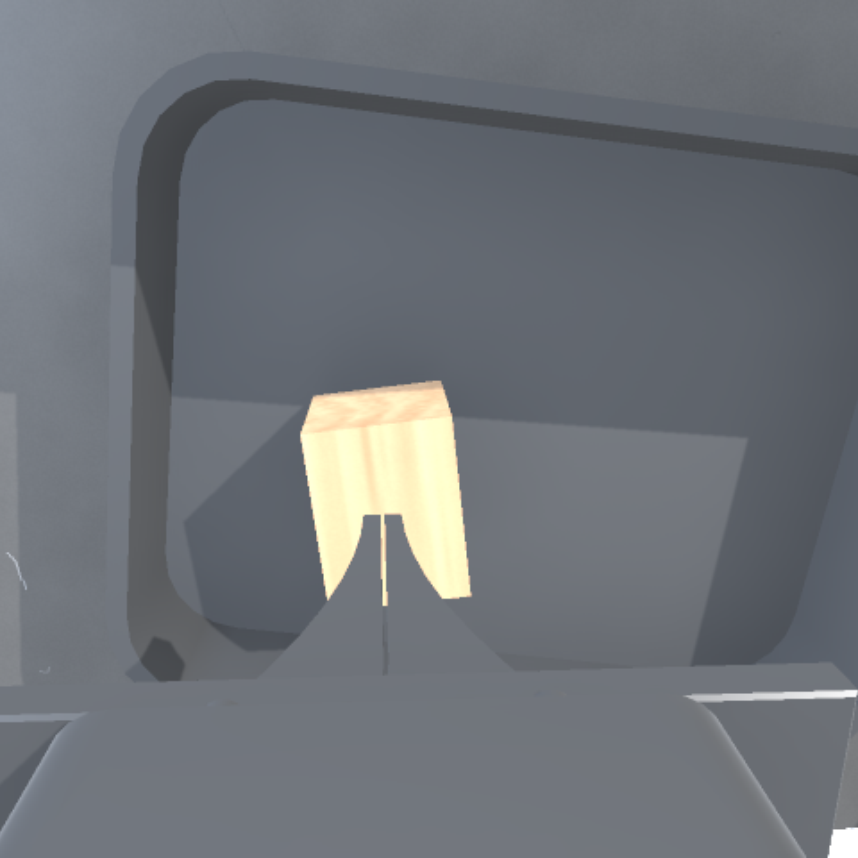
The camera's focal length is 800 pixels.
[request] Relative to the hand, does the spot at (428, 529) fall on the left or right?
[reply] Right
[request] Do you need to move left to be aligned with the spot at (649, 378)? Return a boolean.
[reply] False
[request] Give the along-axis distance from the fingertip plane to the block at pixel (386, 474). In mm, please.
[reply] 41 mm
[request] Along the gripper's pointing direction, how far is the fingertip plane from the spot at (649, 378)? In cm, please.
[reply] 7.8 cm
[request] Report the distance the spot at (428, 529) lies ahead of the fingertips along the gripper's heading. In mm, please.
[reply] 41 mm
